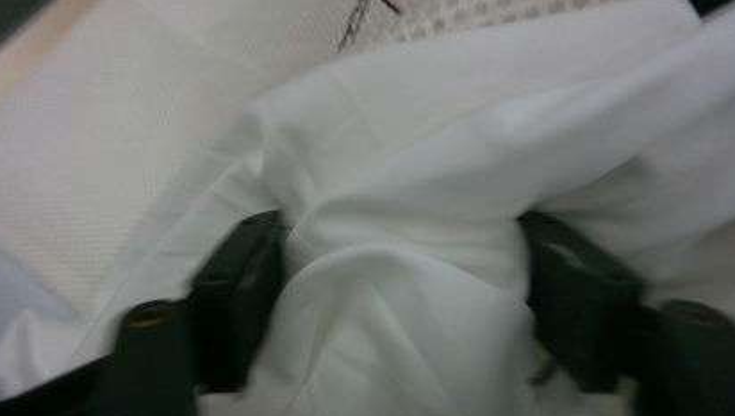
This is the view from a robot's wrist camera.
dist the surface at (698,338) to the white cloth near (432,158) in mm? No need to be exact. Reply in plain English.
Best guess: 59mm.
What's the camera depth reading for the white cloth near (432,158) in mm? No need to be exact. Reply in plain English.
I'd estimate 94mm.
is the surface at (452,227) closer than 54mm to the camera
no
